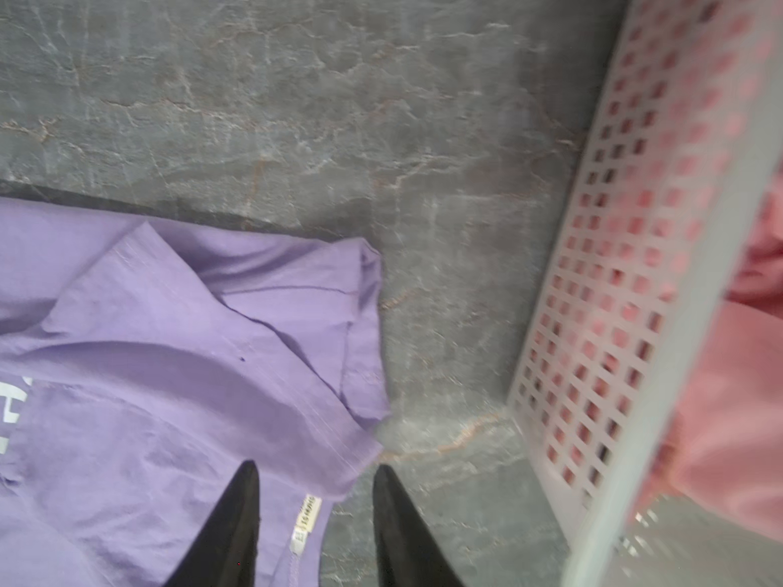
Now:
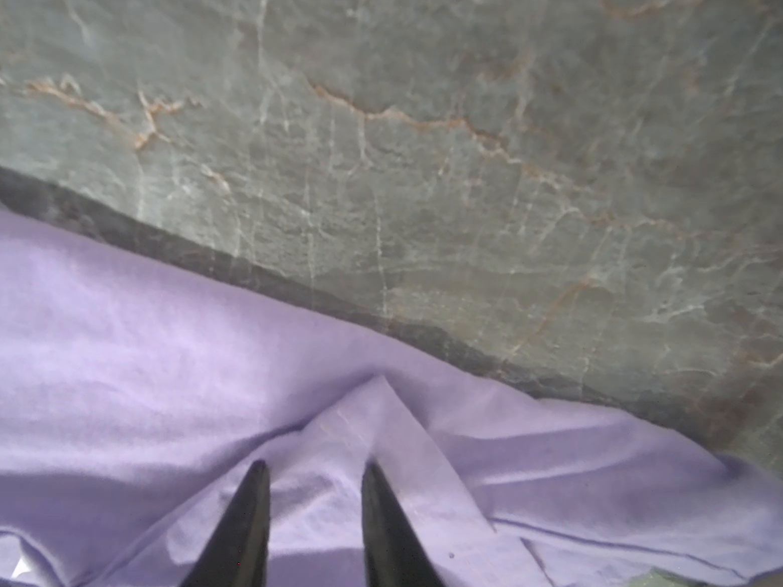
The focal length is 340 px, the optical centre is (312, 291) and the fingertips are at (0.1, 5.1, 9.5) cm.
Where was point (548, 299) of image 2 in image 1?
[249, 172]
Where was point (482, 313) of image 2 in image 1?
[220, 187]
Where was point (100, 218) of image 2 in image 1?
[31, 176]
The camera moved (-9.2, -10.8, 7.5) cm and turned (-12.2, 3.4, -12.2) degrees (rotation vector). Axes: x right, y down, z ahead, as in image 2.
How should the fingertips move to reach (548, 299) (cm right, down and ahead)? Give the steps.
In image 1: (249, 172)
Lens distortion: small
With the camera's turn undone = (249, 172) rotated by (12.2, -3.4, 12.2) degrees = (258, 66)
Parallax in x = 258 - 548 = -290 px
Pixels from centre = 258 - 312 = -54 px
Depth = (focal length * move right - pixels from centre * move ahead) / parallax = (340 * (-9.2) - (-54) * 7.5) / (-290) = (-3128 - (-405)) / (-290) = -2723 / (-290) = 9.4 cm
Right of the camera = (x - centre x) * depth / focal length = (548 - 312) * 9.4 / 340 = 6.5 cm
Down from the camera = (y - centre y) * depth / focal length = (299 - 291) * 9.4 / 340 = 0.2 cm
Offset = (right, down, depth) - fingertips = (6.5, 0.2, 9.4) - (0.1, 5.1, 9.5) = (6.4, -4.9, -0.1) cm
Would the fingertips close on that exact spot? no
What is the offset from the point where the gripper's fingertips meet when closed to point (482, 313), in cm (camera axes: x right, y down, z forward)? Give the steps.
In image 1: (220, 187)
Lens distortion: small
With the camera's turn undone = (220, 187) rotated by (12.2, -3.4, 12.2) degrees = (223, 76)
Parallax in x = 223 - 482 = -259 px
Pixels from centre = 223 - 312 = -89 px
Depth = (focal length * move right - pixels from centre * move ahead) / parallax = (340 * (-9.2) - (-89) * 7.5) / (-259) = (-3128 - (-667.5)) / (-259) = -2460.5 / (-259) = 9.5 cm
Right of the camera = (x - centre x) * depth / focal length = (482 - 312) * 9.5 / 340 = 4.8 cm
Down from the camera = (y - centre y) * depth / focal length = (313 - 291) * 9.5 / 340 = 0.6 cm
Offset = (right, down, depth) - fingertips = (4.8, 0.6, 9.5) - (0.1, 5.1, 9.5) = (4.7, -4.5, 0.0) cm
Would the fingertips close on that exact spot? no
